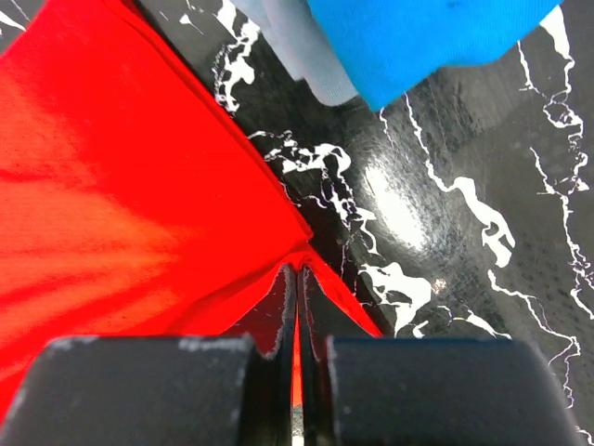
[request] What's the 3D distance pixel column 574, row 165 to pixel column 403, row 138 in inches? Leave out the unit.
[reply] 3.0
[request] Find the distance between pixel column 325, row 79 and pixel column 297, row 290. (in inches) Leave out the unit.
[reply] 2.9
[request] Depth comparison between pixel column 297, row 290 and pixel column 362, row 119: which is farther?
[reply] pixel column 362, row 119
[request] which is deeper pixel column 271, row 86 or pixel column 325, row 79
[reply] pixel column 271, row 86
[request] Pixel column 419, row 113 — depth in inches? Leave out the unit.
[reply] 6.2
